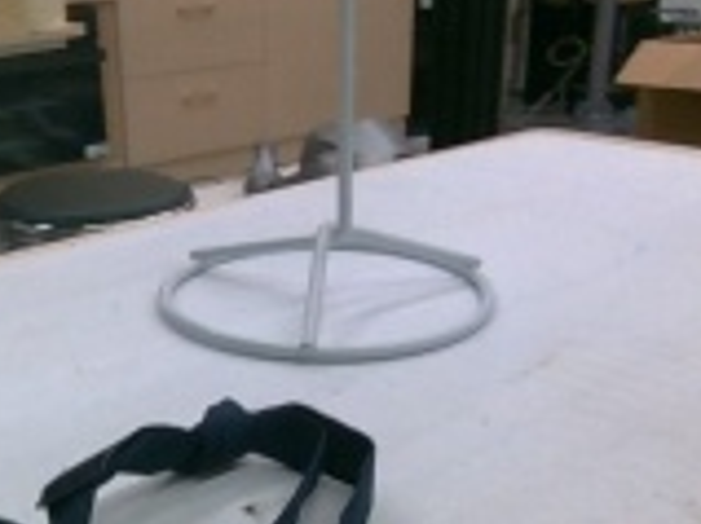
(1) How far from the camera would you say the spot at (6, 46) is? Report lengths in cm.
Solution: 151.4cm.
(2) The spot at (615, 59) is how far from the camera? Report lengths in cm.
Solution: 373.0cm.
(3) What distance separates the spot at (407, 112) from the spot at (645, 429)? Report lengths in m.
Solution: 3.600m.
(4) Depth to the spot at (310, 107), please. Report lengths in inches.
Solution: 137.0in.
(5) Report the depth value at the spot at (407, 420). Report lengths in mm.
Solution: 296mm.
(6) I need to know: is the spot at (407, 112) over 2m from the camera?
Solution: Yes.
